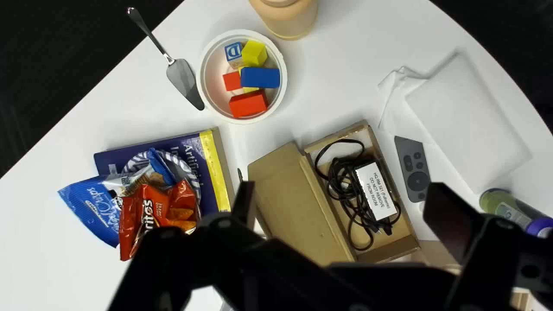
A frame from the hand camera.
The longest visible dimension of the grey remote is 124 mm.
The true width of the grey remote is 47 mm.
